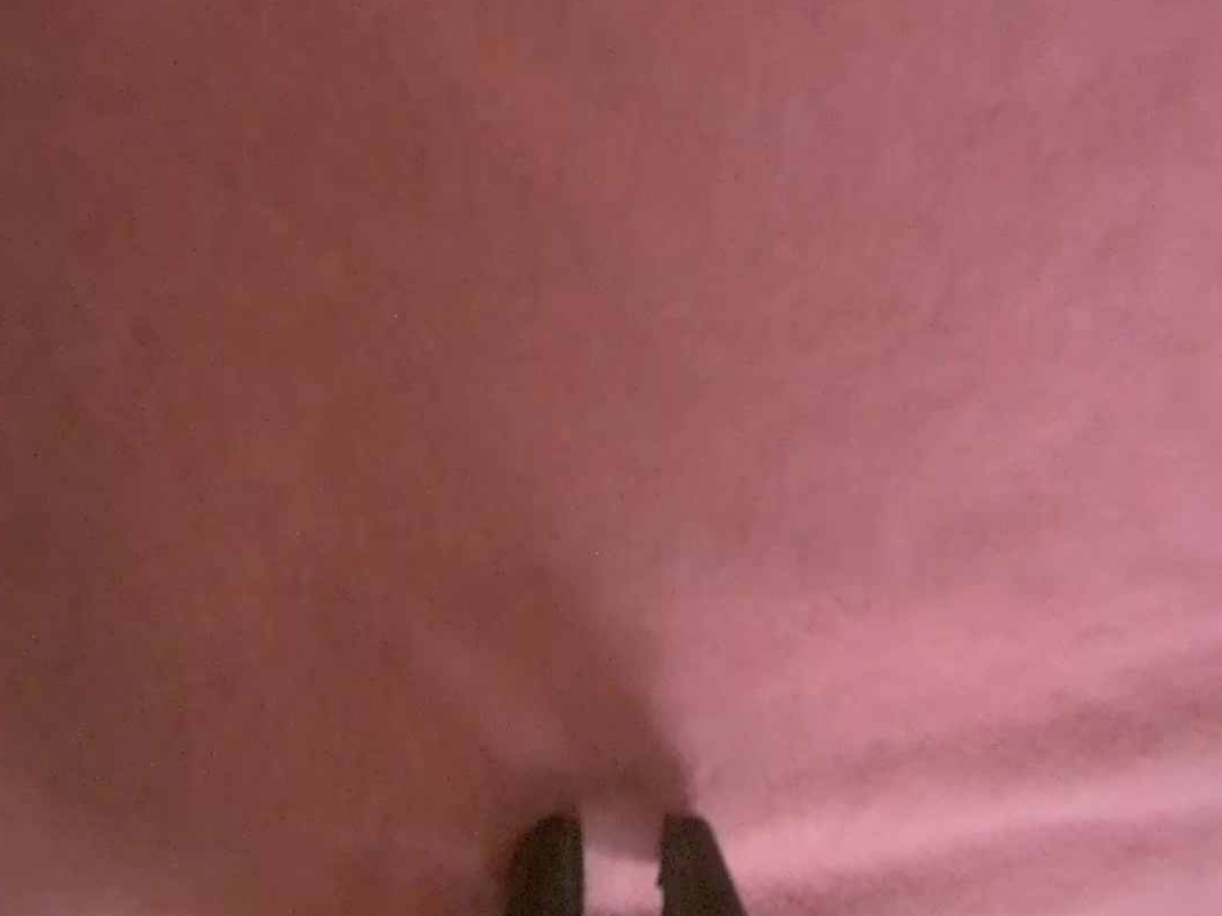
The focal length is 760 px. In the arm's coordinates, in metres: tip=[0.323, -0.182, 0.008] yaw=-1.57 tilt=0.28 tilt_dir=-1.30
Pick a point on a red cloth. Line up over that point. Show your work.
Red cloth: at (953, 341)
Where the gripper would land: (610, 852)
Error right in the picture ≈ 0.034 m
Error up in the picture ≈ 0.062 m
Picture right, in the arm's axes = (cos(yaw), sin(yaw)) = (cos(-1.57), sin(-1.57)) = (0.001, -1.000)
Picture up, in the arm's axes = (-sin(yaw), cos(yaw)) = (1.000, 0.001)
Move = error right × picture right + error up × picture up = 0.034 × (0.001, -1.000) + 0.062 × (1.000, 0.001) = (0.062, -0.034) m
Goal = tip + move = (0.323, -0.182) + (0.062, -0.034) = (0.385, -0.216) m
Length of the move = √(0.062² + (-0.034)²) = 0.071 m
Lined up before the move (within 0.02 m)? 0.071 ≥ 0.02, so no
